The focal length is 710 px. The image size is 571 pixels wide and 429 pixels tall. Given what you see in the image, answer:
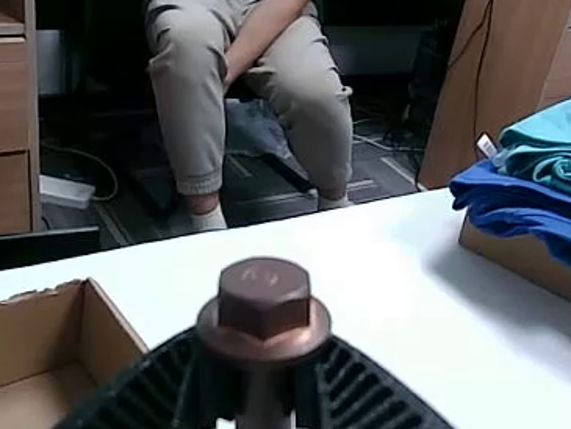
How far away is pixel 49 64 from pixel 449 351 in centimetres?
148.2

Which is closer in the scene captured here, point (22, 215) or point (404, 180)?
point (22, 215)

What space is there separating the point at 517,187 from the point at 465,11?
4.419 ft

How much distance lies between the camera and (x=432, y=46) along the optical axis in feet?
6.37

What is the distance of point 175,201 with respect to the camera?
1.56m

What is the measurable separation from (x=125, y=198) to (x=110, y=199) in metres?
0.03

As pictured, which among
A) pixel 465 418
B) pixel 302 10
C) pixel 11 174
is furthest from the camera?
pixel 302 10

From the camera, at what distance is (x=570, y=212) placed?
0.42m

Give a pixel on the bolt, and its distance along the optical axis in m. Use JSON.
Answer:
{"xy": [262, 309], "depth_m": 0.102}

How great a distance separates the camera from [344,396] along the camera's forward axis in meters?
0.09

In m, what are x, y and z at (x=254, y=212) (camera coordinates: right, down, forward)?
(-0.071, -0.005, 1.617)

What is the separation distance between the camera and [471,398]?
372mm

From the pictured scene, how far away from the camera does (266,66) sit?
1327 millimetres

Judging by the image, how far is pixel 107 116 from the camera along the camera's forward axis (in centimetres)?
179.3

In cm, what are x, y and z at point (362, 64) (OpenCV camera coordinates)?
(24.9, -48.5, 229.9)

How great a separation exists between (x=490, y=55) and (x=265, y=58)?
0.60 meters

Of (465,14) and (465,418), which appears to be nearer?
(465,418)

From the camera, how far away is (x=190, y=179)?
1294mm
